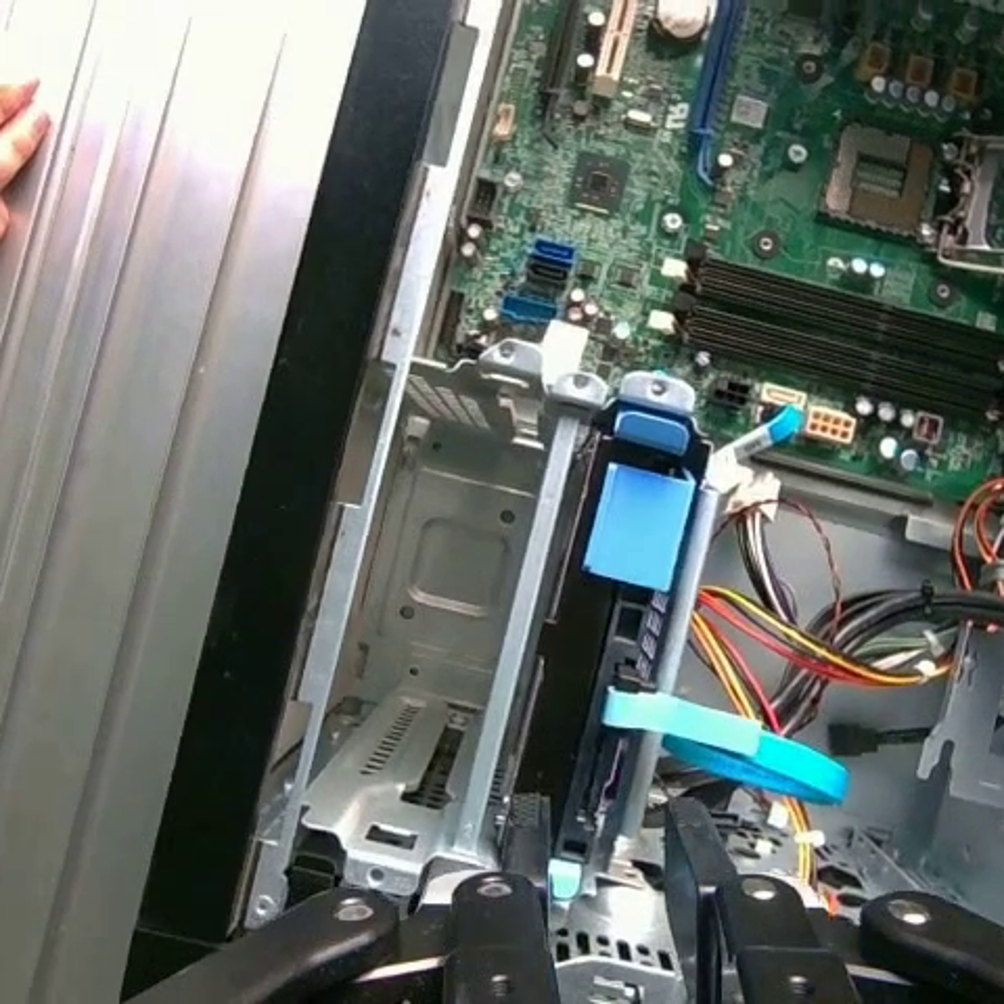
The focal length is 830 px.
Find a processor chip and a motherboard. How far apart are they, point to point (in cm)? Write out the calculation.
Processor chip: at (879, 187), depth ≈ 33.5 cm
Motherboard: at (823, 208), depth ≈ 33.1 cm
Offset across the image ≈ 2.7 cm
Depth offset = 33.5 - 33.1 = 0.4 cm
Straight-line distance = √(offset across the image² + depth offset²) = √(2.7² + 0.4²) = 2.7 cm
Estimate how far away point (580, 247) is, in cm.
33.1
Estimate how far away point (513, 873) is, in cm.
11.5
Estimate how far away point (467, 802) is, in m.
0.194
